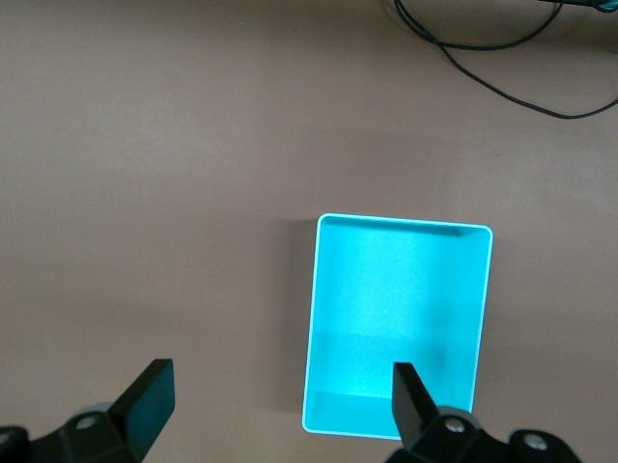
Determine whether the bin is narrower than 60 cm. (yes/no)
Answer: Yes
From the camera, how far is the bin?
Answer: 62.2 cm.
